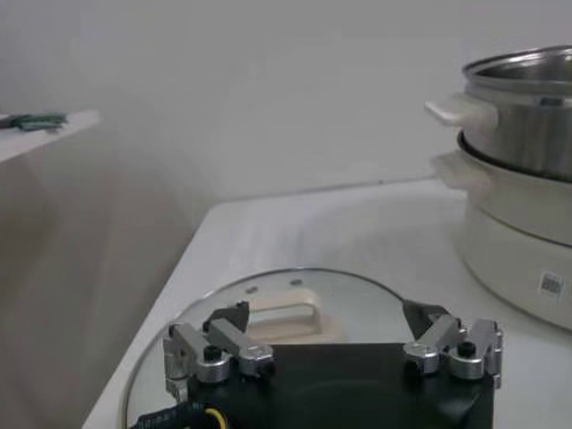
Input: Checking: how far is the point at (183, 141) from my camera right now?
Output: About 27.9 inches
Input: From the camera, how far is the point at (281, 69)?
Output: About 25.4 inches
Input: Is the point at (150, 365) nearer to the camera than the point at (57, 114), or the other way round?
Output: The point at (150, 365)
Input: Is the point at (301, 306) less than 26 inches out from the lens? Reply YES or NO.
Output: YES
Input: Between the point at (480, 412) and the point at (281, 69), what's the distance?
Output: About 23.9 inches
Input: Does the point at (120, 196) appear closer to the camera than the point at (480, 412) in this picture? Reply YES or NO.
Output: NO
